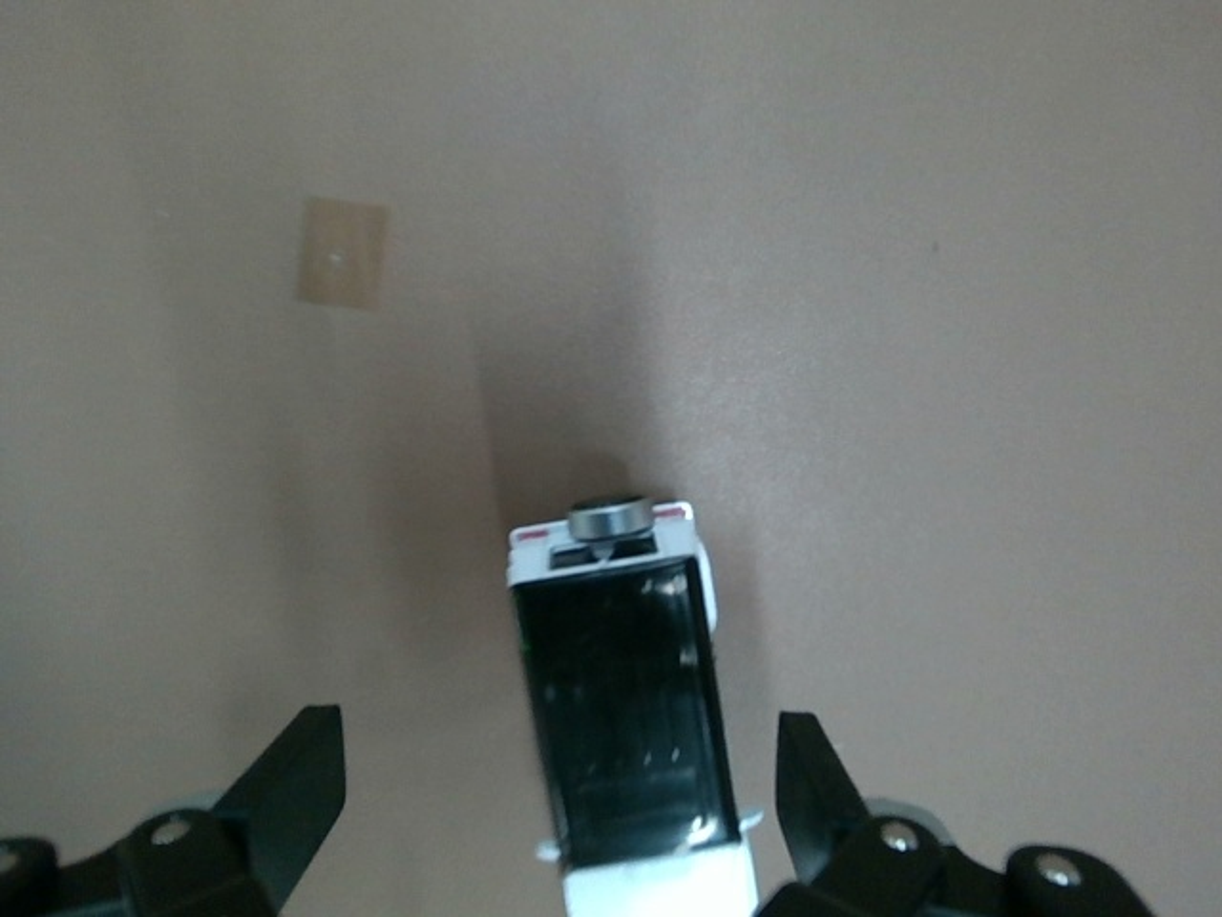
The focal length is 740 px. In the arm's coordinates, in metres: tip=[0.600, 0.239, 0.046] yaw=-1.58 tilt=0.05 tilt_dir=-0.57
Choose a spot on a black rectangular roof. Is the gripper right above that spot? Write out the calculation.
Black rectangular roof: pixel (621, 717)
Going straight down, the gripper lands at: (567, 727)
Offset right in the picture ≈ 0.012 m
Offset up in the picture ≈ 0.002 m
Picture right, in the arm's axes = (cos(yaw), sin(yaw)) = (cos(-1.58), sin(-1.58)) = (-0.009, -1.000)
Picture up, in the arm's axes = (-sin(yaw), cos(yaw)) = (1.000, -0.009)
Move = offset right * picture right + offset up * picture up = 0.012 * (-0.009, -1.000) + 0.002 * (1.000, -0.009) = (0.002, -0.012) m
Goal = tip + move = (0.600, 0.239) + (0.002, -0.012) = (0.602, 0.227) m
Length of the move = sqrt(0.002^2 + (-0.012)^2) = 0.012 m
Lined up (within 0.02 m)? 0.012 < 0.02, so yes
